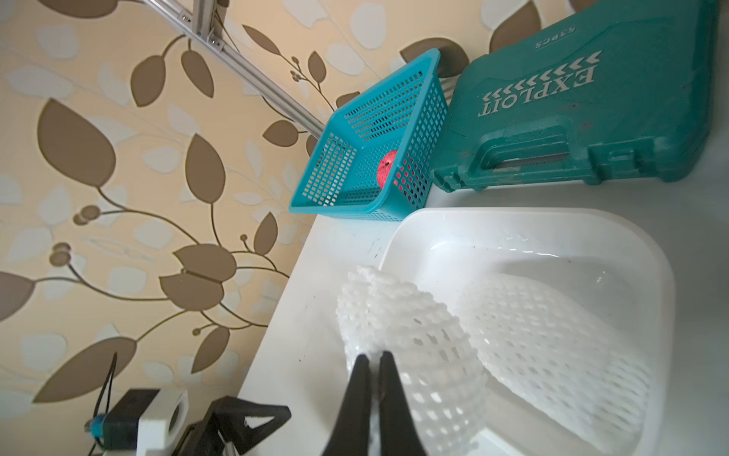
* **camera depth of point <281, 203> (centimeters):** 73.4
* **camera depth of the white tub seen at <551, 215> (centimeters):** 20.0
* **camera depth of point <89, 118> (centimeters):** 50.1
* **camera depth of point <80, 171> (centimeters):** 49.9
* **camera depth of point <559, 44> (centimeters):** 27.3
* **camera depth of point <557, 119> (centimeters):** 24.0
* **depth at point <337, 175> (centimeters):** 63.7
